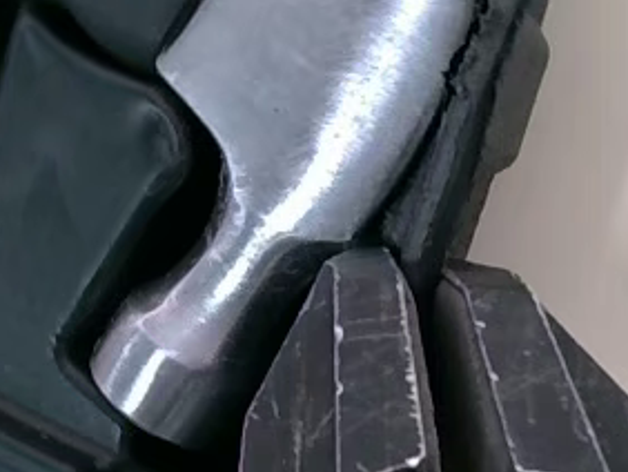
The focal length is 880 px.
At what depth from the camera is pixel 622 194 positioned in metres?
0.13

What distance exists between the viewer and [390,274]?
3.61 inches

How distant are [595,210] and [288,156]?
0.05 m

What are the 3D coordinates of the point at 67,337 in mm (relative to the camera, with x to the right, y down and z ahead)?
(-32, 13, 116)

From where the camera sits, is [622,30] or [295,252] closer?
[295,252]

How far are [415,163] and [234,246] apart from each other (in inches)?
0.95

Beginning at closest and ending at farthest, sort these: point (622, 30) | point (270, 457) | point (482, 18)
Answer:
point (270, 457) < point (482, 18) < point (622, 30)

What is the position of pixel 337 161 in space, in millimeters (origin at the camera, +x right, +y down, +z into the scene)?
(3, -9, 102)

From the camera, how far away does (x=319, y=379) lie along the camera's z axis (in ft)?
0.24

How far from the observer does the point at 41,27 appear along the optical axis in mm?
121

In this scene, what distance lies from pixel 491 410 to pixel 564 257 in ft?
0.21

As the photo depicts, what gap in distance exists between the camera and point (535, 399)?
6.9 centimetres

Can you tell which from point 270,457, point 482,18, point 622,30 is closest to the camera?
point 270,457

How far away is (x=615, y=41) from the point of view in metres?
0.13

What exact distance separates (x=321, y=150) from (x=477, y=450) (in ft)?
0.15

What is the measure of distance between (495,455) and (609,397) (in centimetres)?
1.3

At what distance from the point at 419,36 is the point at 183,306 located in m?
0.04

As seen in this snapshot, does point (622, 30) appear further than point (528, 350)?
Yes

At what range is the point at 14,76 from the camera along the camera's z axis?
12.2 cm

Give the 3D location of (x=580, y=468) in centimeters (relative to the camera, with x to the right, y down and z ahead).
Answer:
(1.9, 1.7, 6.2)

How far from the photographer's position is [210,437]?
0.11 meters

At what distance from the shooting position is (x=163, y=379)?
0.363ft

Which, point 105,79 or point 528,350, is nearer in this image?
point 528,350
